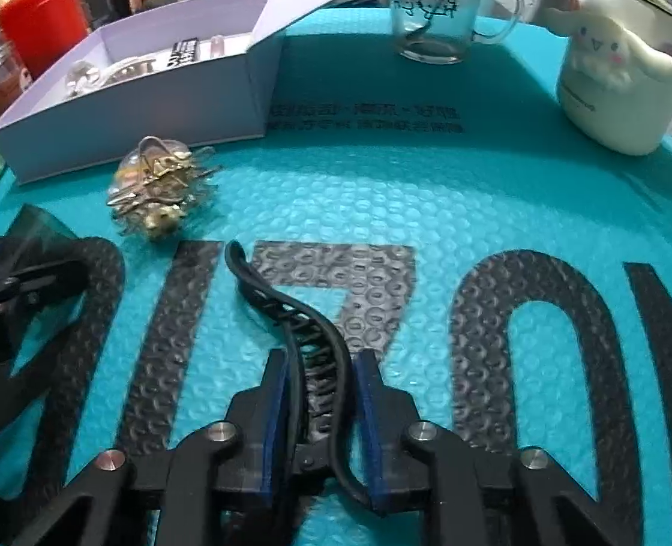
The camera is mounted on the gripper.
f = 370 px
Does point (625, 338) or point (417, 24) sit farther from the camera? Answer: point (417, 24)
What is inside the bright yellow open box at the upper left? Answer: The open box at the upper left is pale lavender rather than bright yellow, and it holds a few small items, including something white and silvery.
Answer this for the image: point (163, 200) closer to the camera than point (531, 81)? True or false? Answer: true
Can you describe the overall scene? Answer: A black two-fingered gripper reaches over a teal, bubble-textured surface printed with large black characters, with a curved black clip between its fingers. Farther back are a shiny ornate gold-and-clear object, an open pale lavender box with small items in it, a clear mug and a white cup with a cartoon face. Part of another dark object shows at the left edge, and something red is in the upper left corner.
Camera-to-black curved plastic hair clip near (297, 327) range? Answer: 5.1 inches
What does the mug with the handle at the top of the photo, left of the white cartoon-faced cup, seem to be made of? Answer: It seems to be made of clear glass.
